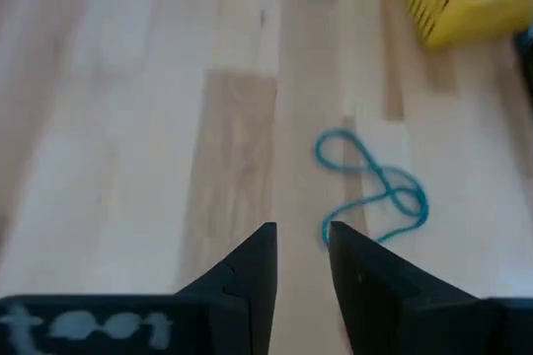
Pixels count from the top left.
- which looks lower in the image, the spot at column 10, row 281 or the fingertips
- In the image, the spot at column 10, row 281 appears lower than the fingertips.
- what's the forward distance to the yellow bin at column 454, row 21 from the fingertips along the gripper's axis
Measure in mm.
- 139 mm.
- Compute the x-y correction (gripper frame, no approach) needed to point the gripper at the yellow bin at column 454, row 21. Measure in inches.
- Shift 4 in right and 3 in up.
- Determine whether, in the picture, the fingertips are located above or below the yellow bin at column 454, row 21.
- The fingertips appear below the yellow bin at column 454, row 21 in the picture.
